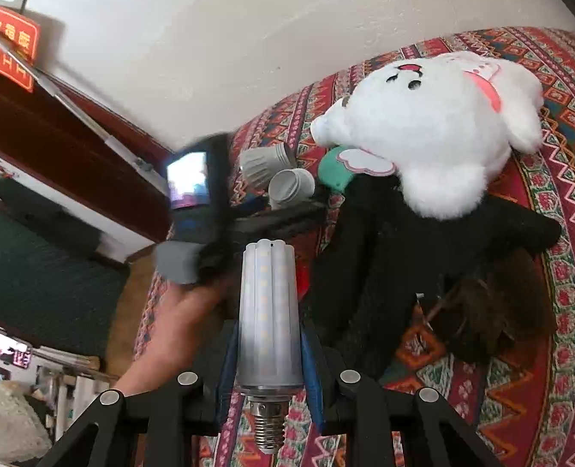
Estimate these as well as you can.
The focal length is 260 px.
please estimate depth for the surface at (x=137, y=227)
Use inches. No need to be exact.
59 in

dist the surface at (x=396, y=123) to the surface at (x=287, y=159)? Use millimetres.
178 mm

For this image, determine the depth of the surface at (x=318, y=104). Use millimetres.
405 mm

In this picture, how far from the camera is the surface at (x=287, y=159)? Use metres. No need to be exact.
0.31 m

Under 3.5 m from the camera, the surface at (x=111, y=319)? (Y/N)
Y

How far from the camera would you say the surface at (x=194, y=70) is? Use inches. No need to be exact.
20 in

